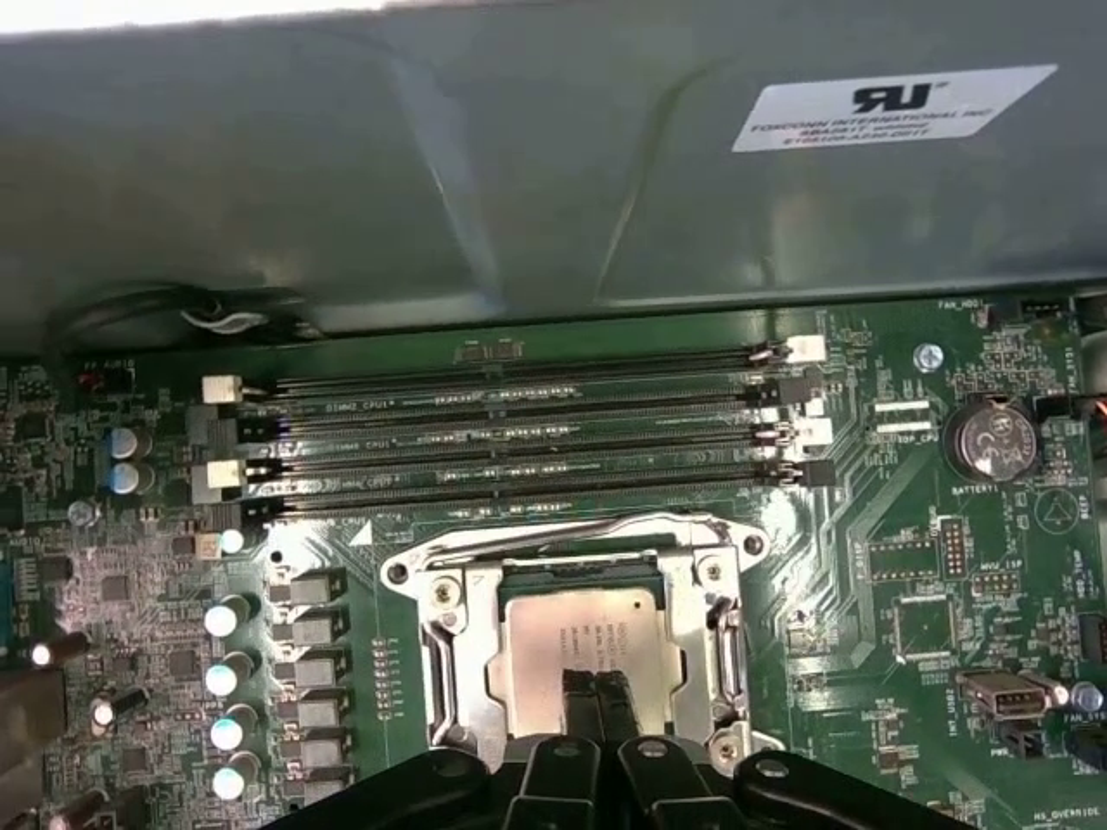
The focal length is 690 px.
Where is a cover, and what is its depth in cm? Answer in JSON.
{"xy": [563, 557], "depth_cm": 17.6}
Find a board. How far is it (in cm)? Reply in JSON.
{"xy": [900, 573], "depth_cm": 18.3}
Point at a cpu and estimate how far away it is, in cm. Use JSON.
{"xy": [580, 642], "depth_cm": 17.3}
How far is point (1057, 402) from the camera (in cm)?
18.4
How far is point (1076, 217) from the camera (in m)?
0.125
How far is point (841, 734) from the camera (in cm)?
18.1
